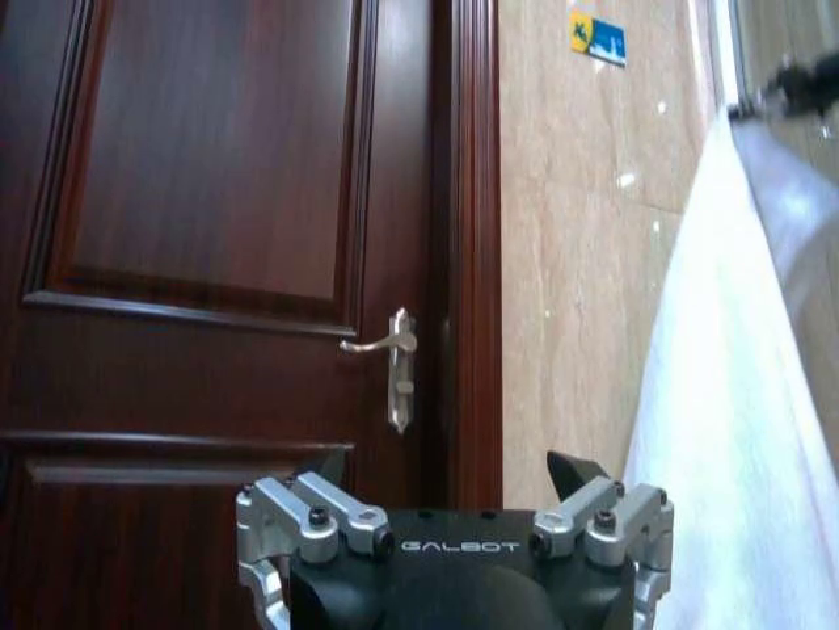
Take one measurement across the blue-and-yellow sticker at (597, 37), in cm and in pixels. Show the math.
Actual size ~ 11.6 cm
Edges: (570, 28), (625, 48)
Size in pixels = sqrt((625 - 570)**2 + (48 - 28)**2) = 59 px
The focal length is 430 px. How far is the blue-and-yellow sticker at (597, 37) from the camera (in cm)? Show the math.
Depth = focal length * actual size / size in pixels = 430 * 11.6 / 59 = 84.5 cm
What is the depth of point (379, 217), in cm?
72.0
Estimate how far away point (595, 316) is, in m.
0.700
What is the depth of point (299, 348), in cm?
64.8
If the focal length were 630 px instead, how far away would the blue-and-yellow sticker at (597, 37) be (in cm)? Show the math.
Depth = focal length * actual size / size in pixels = 630 * 11.6 / 59 = 123.9 cm
